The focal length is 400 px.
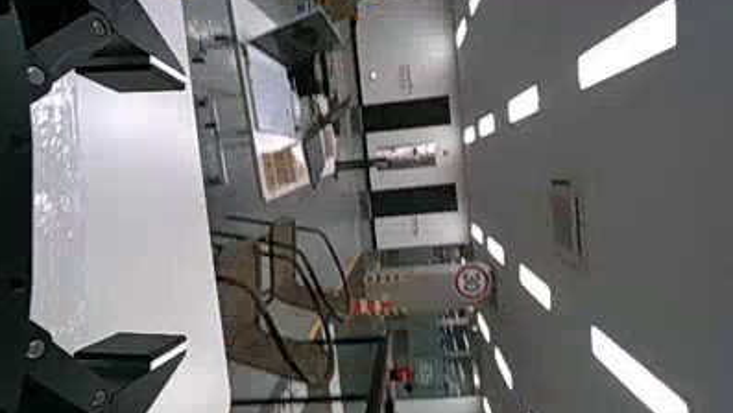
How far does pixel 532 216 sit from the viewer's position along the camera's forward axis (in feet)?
16.962

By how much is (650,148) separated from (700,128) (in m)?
0.449

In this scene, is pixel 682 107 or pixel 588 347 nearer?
pixel 682 107

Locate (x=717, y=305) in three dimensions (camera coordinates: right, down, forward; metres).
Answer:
(1.920, 0.542, 2.166)

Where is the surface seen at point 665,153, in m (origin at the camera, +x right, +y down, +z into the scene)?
(1.869, -0.329, 2.480)

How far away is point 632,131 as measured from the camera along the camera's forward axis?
282.3 centimetres

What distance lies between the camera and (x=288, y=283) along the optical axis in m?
2.205

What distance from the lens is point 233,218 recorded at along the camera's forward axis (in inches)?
98.73

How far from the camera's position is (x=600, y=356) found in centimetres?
346.2

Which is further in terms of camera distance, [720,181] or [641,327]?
[641,327]

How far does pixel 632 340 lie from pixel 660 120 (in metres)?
1.675

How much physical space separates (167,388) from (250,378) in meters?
2.371

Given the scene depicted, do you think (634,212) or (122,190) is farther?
(634,212)

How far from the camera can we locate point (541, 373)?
5304 millimetres

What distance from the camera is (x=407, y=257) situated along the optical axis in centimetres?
1021.4

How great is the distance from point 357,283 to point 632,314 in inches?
213.64

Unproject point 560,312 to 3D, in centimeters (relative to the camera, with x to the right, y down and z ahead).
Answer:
(218.7, 120.1, 448.6)

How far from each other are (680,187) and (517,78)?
3356mm

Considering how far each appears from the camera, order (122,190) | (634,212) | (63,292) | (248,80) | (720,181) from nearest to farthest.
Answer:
(63,292)
(122,190)
(248,80)
(720,181)
(634,212)

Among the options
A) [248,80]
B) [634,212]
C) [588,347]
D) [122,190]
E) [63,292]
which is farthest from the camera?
[588,347]

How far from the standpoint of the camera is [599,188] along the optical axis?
3360 millimetres

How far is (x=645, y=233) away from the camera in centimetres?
275.8

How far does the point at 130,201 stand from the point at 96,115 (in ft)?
0.319
